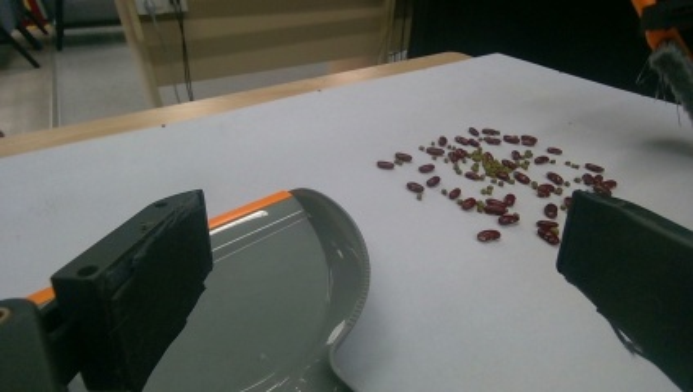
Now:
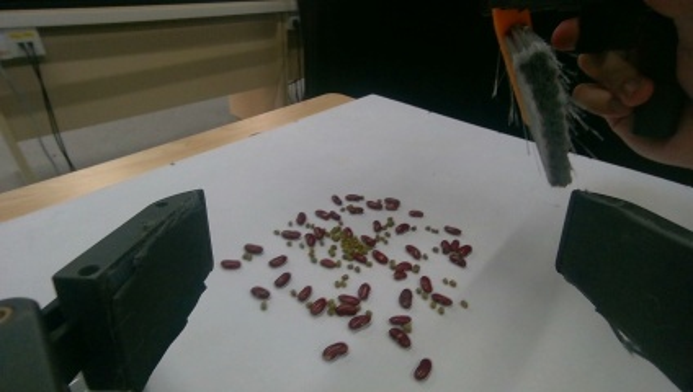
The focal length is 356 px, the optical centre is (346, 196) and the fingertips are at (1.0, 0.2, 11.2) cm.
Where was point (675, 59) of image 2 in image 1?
out of view
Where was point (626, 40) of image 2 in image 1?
out of view
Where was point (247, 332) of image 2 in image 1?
[408, 212]
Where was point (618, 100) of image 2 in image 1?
out of view
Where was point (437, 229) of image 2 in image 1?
[577, 165]
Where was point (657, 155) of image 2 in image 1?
out of view
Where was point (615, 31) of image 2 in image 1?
out of view
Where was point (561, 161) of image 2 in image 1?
out of view
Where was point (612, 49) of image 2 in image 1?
out of view
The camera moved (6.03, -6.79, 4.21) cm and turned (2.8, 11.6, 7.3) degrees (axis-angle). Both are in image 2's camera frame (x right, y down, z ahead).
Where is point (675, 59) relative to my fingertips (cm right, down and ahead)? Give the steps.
Same point in image 1: out of view, so can't triangulate
Estimated depth ≈ 20.8 cm
Right of the camera ≈ 19.4 cm
Down from the camera ≈ -8.1 cm
From the fingertips = (right, down, depth) − fingertips = (19.4, -8.1, 20.8) − (1.0, 0.2, 11.2) = (18.4, -8.3, 9.6) cm
If I closed now, would that point be between the fingertips? no
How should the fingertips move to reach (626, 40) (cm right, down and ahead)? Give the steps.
Same point in image 1: out of view, so can't triangulate
Estimated depth ≈ 20.8 cm
Right of the camera ≈ 16.6 cm
Down from the camera ≈ -9.2 cm
From the fingertips = (right, down, depth) − fingertips = (16.6, -9.2, 20.8) − (1.0, 0.2, 11.2) = (15.6, -9.4, 9.6) cm
If I closed now, would that point be between the fingertips? no
